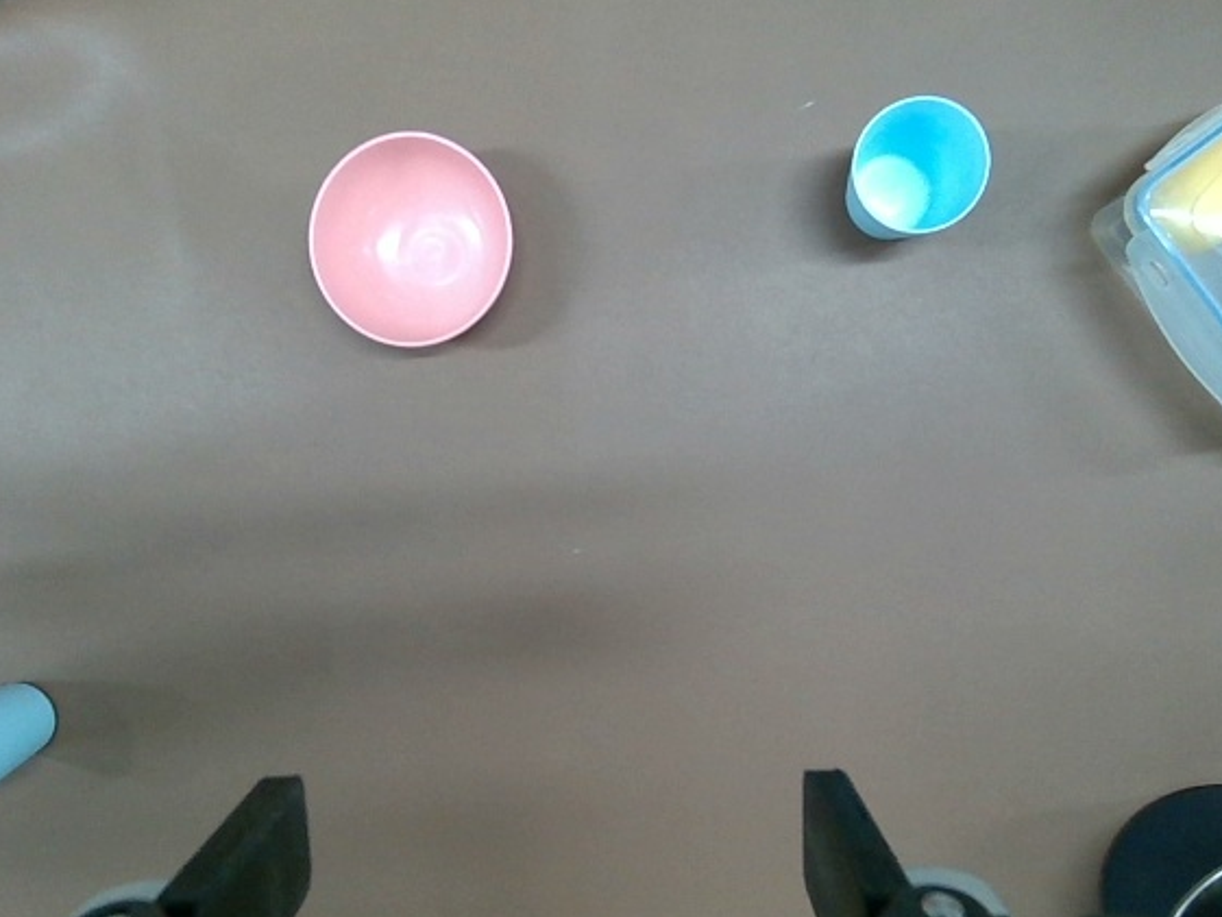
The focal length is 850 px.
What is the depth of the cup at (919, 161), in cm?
52.4
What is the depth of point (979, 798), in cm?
59.5
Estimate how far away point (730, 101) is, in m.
0.56
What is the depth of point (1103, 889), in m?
0.59
